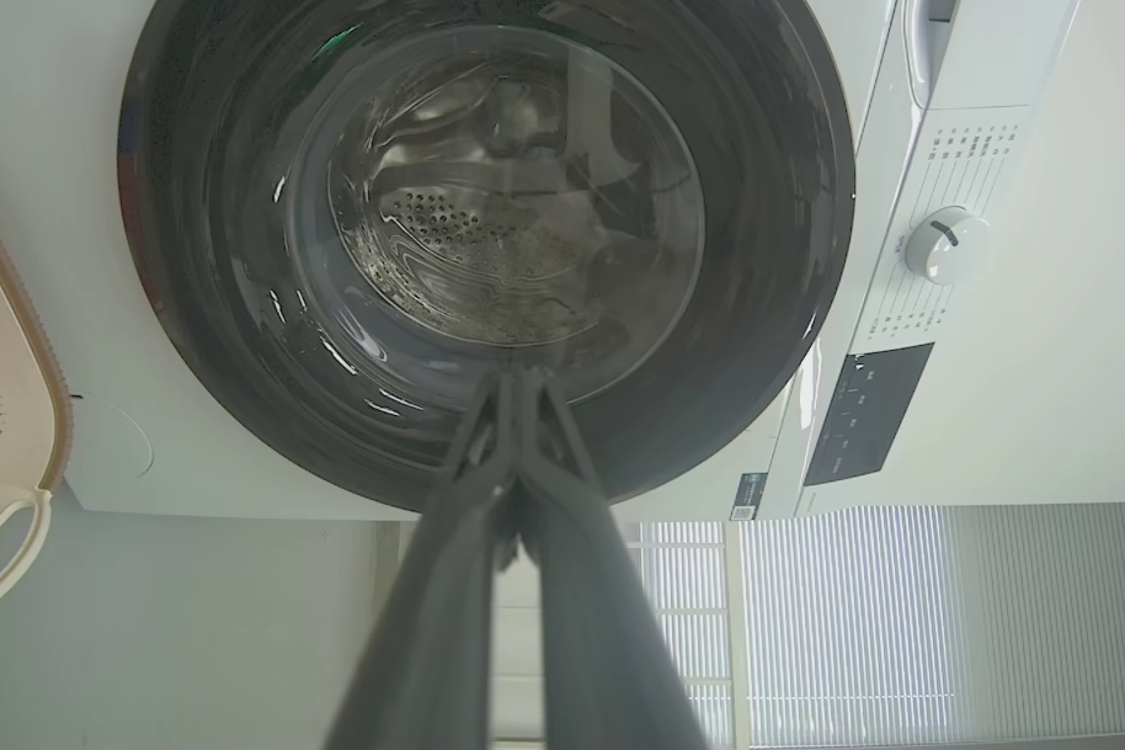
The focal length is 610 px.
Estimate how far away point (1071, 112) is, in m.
0.41
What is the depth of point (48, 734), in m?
0.61
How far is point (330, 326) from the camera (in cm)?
48.9
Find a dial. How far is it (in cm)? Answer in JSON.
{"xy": [948, 241], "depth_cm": 43.4}
